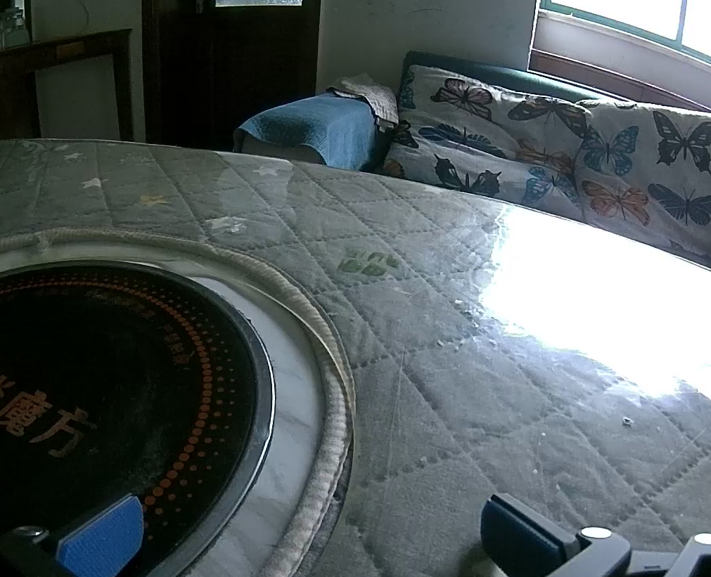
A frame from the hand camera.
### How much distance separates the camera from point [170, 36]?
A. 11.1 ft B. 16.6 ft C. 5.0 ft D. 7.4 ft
D.

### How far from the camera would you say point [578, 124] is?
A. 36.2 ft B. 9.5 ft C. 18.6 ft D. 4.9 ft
D.

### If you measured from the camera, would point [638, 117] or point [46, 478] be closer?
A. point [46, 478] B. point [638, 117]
A.

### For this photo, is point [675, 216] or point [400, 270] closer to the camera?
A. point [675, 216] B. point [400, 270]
B.

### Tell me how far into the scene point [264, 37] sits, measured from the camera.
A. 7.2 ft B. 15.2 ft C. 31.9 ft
A.

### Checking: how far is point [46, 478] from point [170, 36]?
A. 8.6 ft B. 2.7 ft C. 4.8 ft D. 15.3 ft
A.

